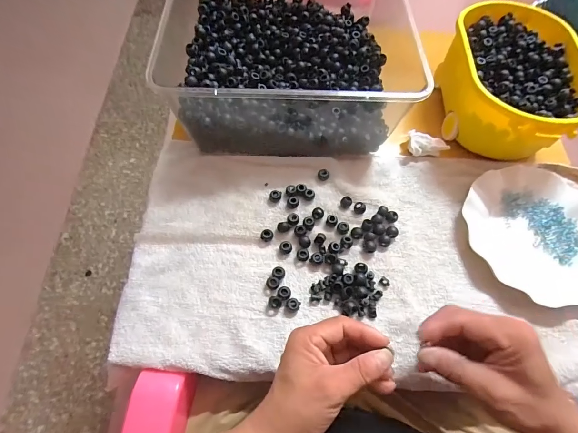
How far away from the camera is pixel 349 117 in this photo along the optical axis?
445 millimetres

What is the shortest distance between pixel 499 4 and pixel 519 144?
23.9 cm

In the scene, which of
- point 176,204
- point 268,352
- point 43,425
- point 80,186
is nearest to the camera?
point 268,352

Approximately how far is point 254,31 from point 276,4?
6.5cm

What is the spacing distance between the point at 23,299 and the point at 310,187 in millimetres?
815

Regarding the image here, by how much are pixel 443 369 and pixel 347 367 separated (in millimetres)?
79

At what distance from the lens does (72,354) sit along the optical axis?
0.838 meters

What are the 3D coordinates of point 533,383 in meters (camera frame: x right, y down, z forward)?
(0.180, 0.123, 0.238)

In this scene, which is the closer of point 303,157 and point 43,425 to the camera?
point 303,157

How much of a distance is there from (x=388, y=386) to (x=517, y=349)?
107mm

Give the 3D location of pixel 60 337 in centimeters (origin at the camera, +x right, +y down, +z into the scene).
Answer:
(-59.4, 31.4, 83.6)

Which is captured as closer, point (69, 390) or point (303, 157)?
point (303, 157)

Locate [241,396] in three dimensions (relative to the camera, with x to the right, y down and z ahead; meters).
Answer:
(-0.057, 0.216, 0.386)

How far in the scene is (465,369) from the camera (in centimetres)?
26.1

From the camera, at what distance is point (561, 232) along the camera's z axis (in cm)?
41.9

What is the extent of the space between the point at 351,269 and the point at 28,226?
916mm

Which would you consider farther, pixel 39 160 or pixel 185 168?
pixel 39 160

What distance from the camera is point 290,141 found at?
0.427 m

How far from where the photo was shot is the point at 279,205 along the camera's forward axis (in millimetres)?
430

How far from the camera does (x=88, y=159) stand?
3.482 ft

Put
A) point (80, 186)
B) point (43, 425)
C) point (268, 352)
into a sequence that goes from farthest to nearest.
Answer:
1. point (80, 186)
2. point (43, 425)
3. point (268, 352)

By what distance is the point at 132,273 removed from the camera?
0.384 m

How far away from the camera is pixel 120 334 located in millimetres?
353
